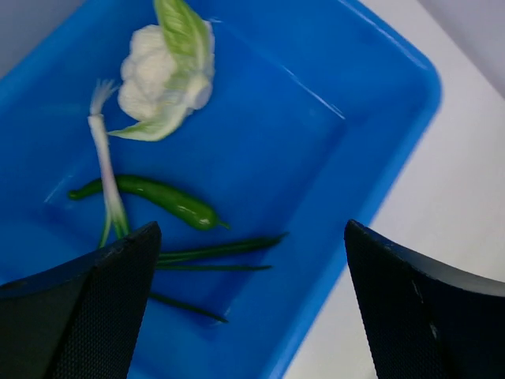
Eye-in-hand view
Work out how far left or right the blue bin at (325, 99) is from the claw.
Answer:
I'd say 9.7 centimeters right.
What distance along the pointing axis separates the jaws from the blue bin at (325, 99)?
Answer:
Estimated 27.7 centimeters.
